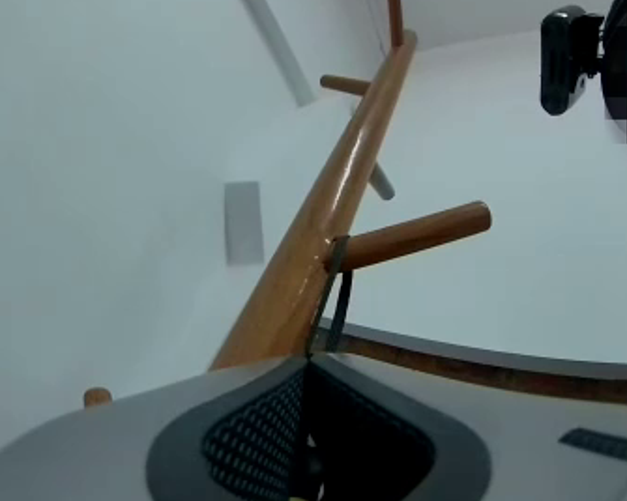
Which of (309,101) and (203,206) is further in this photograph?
(309,101)

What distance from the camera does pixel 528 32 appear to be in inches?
42.59

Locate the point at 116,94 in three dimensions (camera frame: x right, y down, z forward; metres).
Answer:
(-0.424, -0.332, 0.472)

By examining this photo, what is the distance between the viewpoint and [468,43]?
4.114ft

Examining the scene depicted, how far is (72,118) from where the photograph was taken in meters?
0.408

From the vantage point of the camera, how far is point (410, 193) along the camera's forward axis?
2.410ft

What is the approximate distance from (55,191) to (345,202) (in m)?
0.569

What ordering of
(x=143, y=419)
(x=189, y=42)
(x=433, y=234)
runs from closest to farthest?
(x=143, y=419) → (x=433, y=234) → (x=189, y=42)

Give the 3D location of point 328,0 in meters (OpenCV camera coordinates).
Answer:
(0.083, -1.115, 0.987)

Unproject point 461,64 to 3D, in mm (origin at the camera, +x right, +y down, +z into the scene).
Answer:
(734, -886, 1119)

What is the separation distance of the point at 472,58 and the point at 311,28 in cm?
82.7

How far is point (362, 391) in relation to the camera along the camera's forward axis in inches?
3.23

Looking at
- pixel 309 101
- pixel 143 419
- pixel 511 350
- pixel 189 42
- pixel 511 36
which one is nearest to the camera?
pixel 143 419

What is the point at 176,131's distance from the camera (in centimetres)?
60.6

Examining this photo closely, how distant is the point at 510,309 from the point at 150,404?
1.800 ft

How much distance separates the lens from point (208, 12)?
61.2 centimetres

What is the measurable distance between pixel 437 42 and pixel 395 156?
1.169m

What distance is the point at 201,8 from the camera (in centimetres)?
59.2

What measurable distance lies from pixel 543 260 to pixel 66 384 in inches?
38.24

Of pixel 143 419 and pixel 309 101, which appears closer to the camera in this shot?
pixel 143 419

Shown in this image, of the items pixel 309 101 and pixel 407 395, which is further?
pixel 309 101

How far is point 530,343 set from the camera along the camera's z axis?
397mm

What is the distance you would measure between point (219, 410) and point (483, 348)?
0.491 metres
